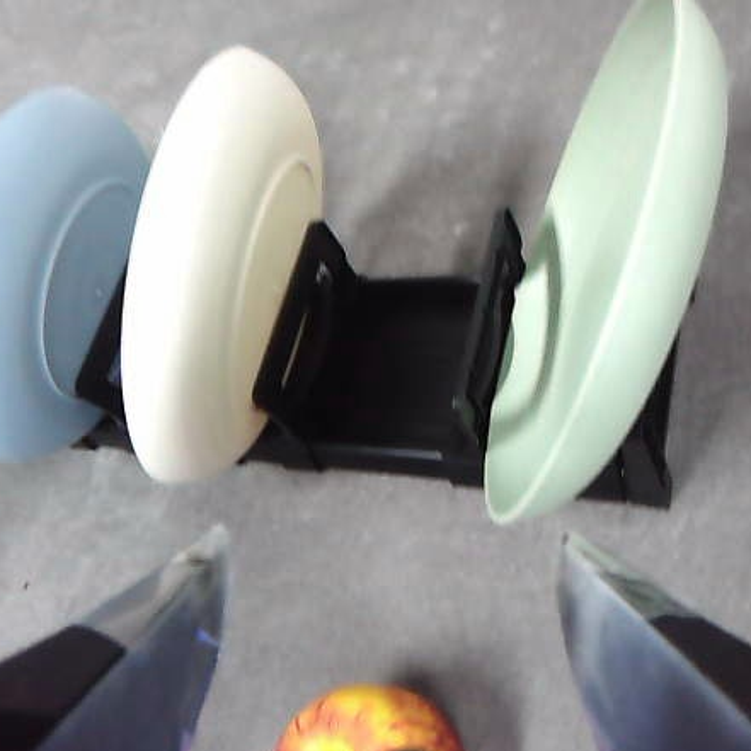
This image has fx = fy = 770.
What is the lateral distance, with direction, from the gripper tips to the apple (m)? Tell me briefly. About 0.017 metres left, I think.
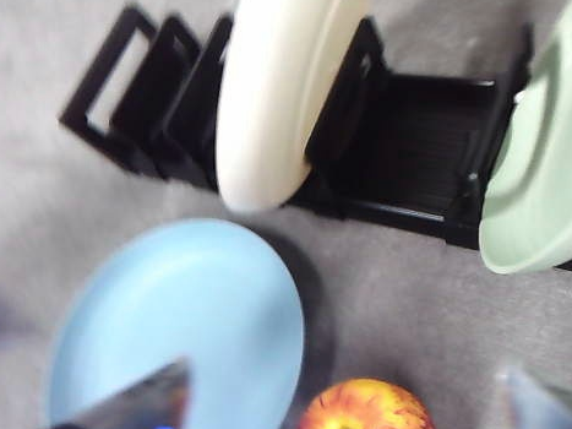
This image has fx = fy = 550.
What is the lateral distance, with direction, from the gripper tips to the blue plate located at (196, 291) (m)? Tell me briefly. About 0.112 metres left, I think.
